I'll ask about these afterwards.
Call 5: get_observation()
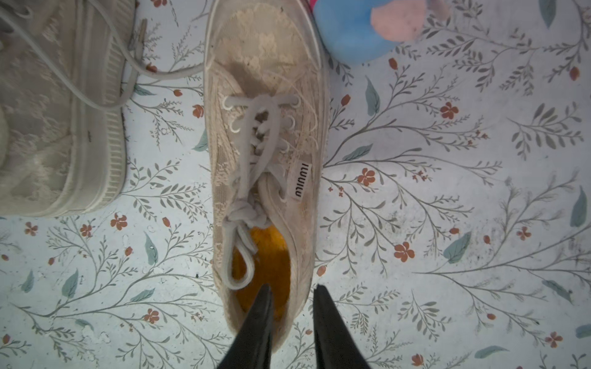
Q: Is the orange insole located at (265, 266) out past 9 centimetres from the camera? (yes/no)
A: Yes
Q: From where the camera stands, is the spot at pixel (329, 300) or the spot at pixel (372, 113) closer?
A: The spot at pixel (329, 300)
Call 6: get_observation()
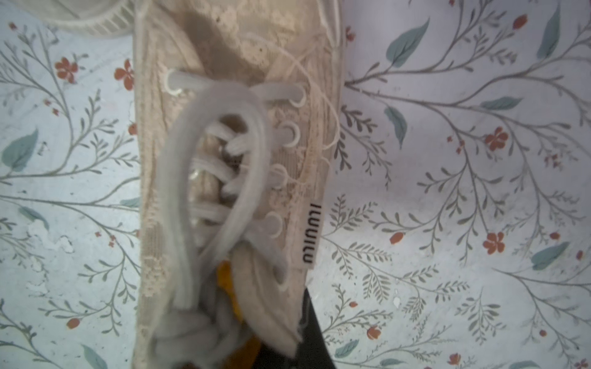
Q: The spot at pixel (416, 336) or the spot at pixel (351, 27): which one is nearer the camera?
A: The spot at pixel (351, 27)
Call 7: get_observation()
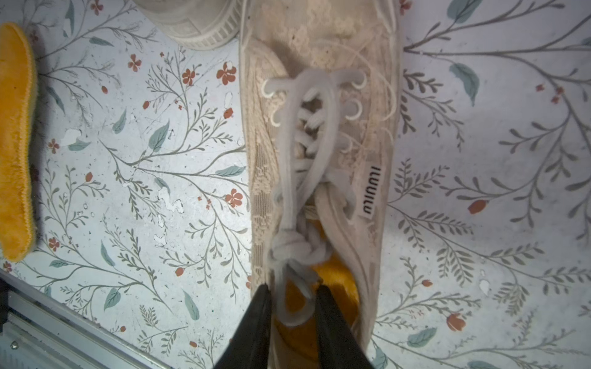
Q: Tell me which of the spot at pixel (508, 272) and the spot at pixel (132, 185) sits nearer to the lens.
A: The spot at pixel (508, 272)
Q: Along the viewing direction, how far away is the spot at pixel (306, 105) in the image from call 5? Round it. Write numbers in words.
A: Fourteen centimetres
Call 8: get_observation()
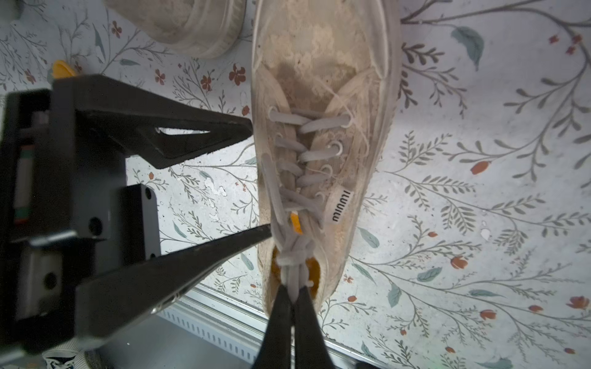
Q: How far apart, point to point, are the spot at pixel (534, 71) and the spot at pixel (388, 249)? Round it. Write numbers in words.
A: Fifteen centimetres
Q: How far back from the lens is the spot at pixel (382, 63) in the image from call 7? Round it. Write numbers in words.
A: Ten centimetres
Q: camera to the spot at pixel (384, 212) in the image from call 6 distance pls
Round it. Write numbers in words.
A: Fifteen centimetres
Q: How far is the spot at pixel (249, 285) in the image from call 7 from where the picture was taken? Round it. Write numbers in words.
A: Eighteen centimetres
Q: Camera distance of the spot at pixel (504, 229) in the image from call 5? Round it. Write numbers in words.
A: Nineteen centimetres
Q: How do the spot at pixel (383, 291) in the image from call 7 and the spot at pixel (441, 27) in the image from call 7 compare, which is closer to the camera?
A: The spot at pixel (441, 27) in the image from call 7
